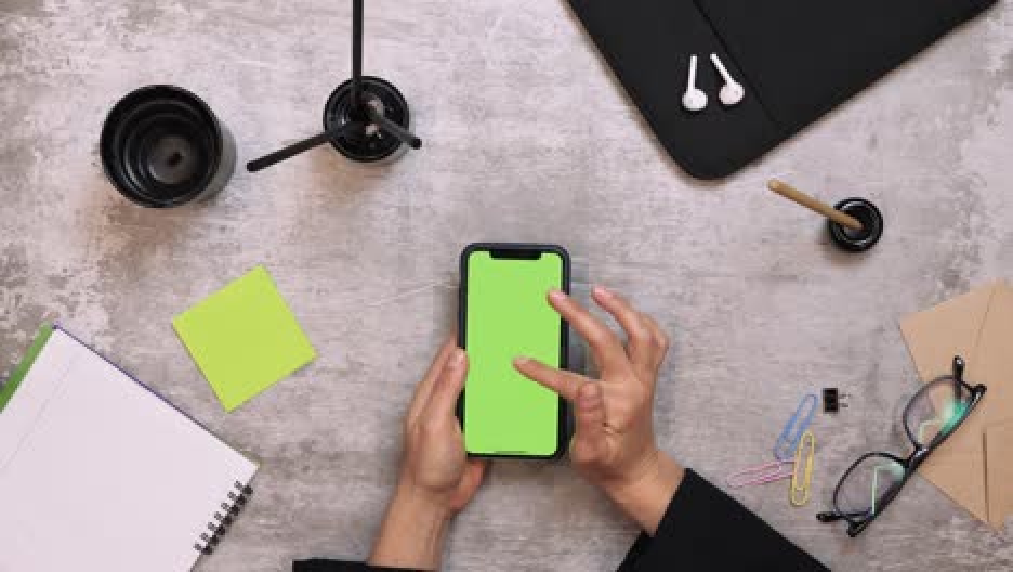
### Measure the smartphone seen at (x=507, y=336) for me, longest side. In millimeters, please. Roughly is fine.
145

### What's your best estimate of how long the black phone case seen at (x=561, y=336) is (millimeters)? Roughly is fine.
150

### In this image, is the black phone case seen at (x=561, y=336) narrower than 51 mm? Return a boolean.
false

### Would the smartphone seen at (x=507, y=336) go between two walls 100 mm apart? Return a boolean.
true

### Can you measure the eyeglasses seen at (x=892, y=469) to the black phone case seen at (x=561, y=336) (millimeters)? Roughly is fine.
251

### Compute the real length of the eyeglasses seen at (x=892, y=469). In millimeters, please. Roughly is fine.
142

